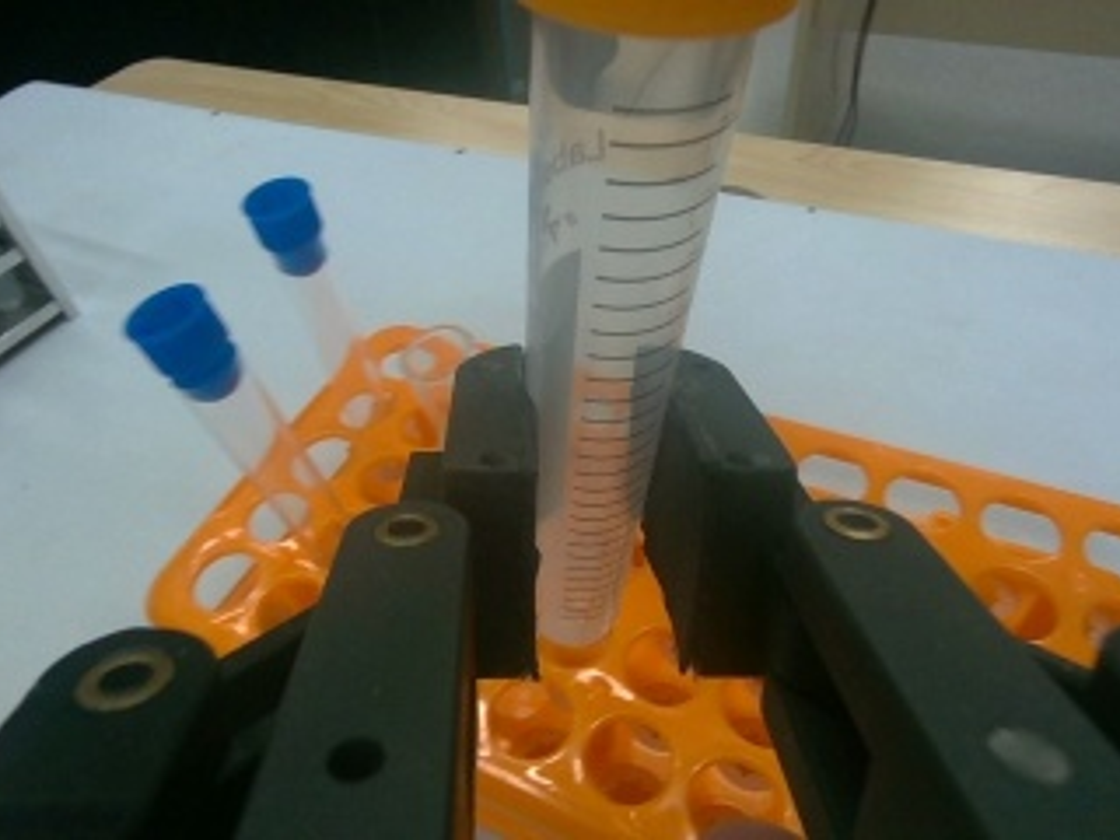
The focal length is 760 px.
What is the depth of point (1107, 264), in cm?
31.9
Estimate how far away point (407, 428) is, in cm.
23.0
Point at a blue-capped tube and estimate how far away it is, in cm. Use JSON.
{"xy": [173, 323], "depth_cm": 14.0}
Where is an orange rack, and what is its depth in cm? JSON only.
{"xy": [628, 754], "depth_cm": 15.9}
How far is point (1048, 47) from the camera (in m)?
1.228
